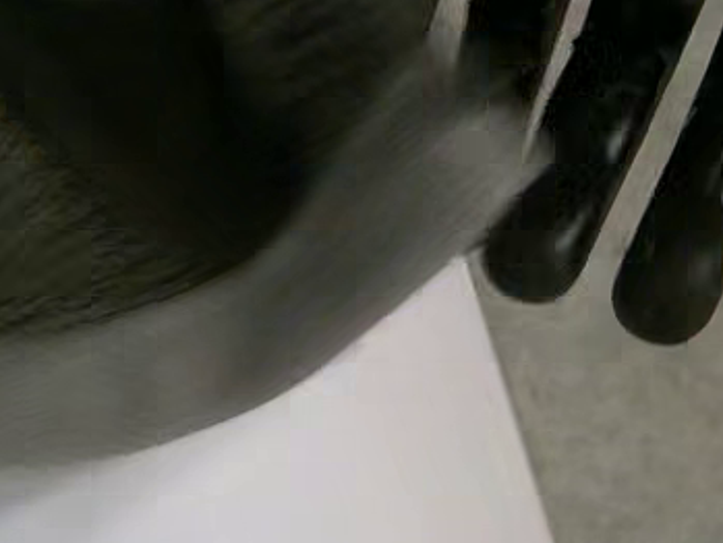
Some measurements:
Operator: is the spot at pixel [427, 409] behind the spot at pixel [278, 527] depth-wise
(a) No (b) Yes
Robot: b
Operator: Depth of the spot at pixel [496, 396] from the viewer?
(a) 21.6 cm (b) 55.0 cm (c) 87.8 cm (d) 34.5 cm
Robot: b
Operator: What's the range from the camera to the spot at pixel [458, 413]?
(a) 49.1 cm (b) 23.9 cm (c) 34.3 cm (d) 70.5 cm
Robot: a
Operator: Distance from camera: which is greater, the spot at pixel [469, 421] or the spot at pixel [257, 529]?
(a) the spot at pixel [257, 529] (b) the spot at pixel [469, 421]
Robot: b
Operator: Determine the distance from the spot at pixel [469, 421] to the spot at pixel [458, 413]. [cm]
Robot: 1.6 cm
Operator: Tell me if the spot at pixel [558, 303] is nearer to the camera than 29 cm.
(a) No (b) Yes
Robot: a
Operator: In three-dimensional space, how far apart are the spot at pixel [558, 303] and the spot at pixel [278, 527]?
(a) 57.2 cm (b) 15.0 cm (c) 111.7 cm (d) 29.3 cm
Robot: d
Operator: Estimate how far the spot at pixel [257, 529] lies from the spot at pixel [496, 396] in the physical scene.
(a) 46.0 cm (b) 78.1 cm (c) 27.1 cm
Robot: c
